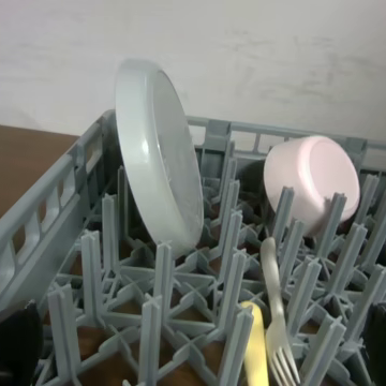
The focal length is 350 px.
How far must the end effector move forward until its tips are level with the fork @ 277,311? I'd say 14.8 centimeters.
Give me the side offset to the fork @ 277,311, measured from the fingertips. 5.9 centimeters to the right, roughly.
